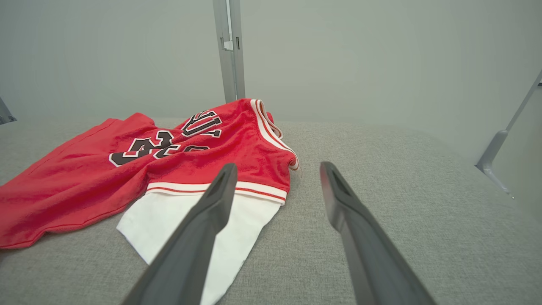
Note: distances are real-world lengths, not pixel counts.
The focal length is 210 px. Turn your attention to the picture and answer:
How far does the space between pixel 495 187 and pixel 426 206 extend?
144 millimetres

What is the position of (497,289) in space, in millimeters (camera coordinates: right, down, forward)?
(200, 122, 172)

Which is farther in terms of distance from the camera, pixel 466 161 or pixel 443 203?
pixel 466 161

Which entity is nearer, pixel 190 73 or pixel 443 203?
pixel 443 203

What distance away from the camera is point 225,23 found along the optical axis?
61.5cm

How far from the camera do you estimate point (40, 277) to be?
0.174m

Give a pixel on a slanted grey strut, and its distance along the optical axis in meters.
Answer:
(493,150), 0.769 meters

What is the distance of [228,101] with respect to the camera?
752mm

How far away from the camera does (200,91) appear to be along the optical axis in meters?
0.737

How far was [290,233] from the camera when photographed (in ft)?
0.706

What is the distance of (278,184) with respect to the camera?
0.249 m

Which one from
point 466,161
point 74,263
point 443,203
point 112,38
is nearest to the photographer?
point 74,263

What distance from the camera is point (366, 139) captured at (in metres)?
0.390

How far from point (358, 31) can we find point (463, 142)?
0.591 m

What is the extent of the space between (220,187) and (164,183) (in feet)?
0.640

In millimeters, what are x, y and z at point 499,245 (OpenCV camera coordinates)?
(242, 99, 209)

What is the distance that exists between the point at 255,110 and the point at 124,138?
21.0cm

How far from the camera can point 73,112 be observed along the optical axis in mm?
815
